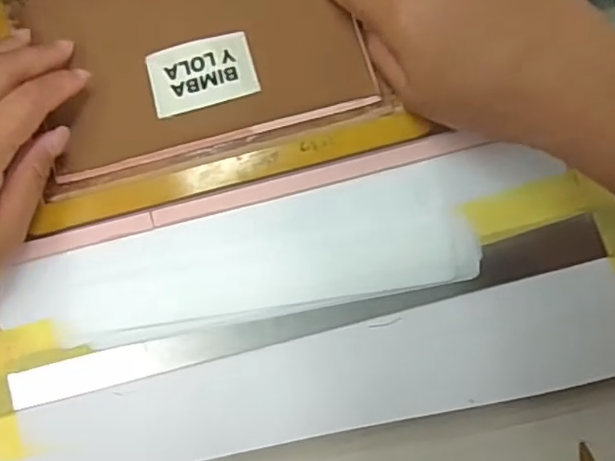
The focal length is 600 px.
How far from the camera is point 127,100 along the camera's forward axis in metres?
0.321

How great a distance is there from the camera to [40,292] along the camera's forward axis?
299mm

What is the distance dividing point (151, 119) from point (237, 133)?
48 millimetres

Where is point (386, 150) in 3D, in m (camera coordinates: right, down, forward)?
(0.038, -0.042, 0.326)

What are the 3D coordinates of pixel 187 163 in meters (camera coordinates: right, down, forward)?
(-0.068, -0.037, 0.319)

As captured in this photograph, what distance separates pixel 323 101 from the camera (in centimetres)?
33.1

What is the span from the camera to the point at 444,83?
11.33 inches

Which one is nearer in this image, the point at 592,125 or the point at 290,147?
the point at 592,125

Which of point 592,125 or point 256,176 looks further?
point 256,176

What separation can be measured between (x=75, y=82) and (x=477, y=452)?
28.3 cm

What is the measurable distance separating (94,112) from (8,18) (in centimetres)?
7.9

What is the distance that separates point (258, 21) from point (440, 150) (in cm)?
12.3

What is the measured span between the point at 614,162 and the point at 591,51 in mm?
46

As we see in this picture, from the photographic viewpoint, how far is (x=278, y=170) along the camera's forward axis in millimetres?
324

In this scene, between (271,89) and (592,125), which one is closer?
(592,125)

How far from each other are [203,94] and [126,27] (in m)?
0.062

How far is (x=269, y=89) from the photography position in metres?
0.329

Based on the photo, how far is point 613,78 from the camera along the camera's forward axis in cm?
26.4

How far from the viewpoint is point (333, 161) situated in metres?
0.327

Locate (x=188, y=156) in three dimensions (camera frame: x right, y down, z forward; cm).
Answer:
(-6.7, -4.1, 32.0)

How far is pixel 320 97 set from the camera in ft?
1.088
